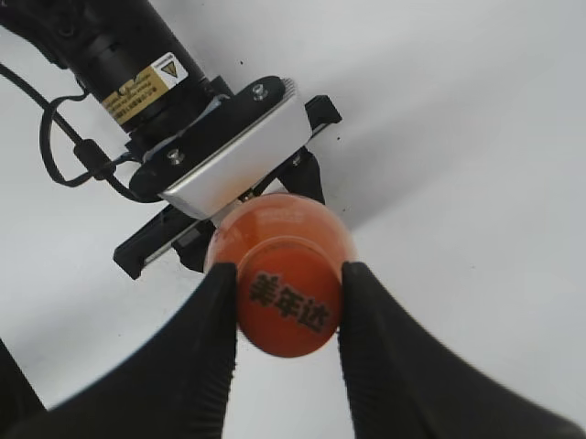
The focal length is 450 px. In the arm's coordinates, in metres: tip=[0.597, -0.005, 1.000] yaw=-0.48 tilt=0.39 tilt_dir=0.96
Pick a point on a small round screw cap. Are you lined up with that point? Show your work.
Small round screw cap: pixel (288, 309)
Going straight down, the gripper lands at: (290, 297)
Gap right in the image ≈ -0.002 m
Gap up in the image ≈ -0.001 m
Image right, in the arm's axes = (cos(yaw), sin(yaw)) = (cos(-0.48), sin(-0.48)) = (0.887, -0.462)
Image up, in the arm's axes = (-sin(yaw), cos(yaw)) = (0.462, 0.887)
Move = gap right · image right + gap up · image up = -0.002 · (0.887, -0.462) + (-0.001) · (0.462, 0.887) = (-0.002, 0.000) m
New position = tip + move = (0.597, -0.005) + (-0.002, 0.000) = (0.595, -0.005) m
Distance to move = √((-0.002)² + 0.000²) = 0.002 m
Lined up (within 0.02 m)? 0.002 < 0.02, so yes
